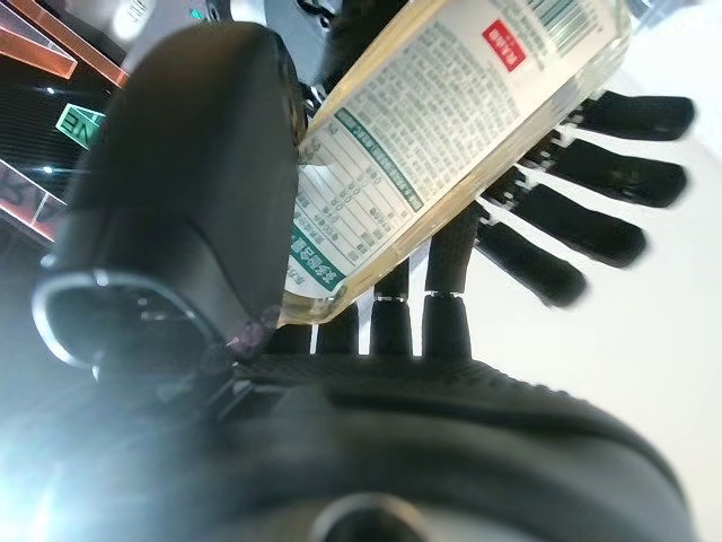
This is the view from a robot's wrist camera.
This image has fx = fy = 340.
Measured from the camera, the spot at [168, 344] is 4.9 centimetres away.
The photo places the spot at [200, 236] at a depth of 4.7 centimetres.
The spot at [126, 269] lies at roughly 4.3 centimetres from the camera.
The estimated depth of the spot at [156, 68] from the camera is 5.8 centimetres.
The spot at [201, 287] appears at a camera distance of 4.7 centimetres.
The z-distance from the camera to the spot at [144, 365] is 5.0 centimetres.
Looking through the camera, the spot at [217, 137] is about 5.4 centimetres away.
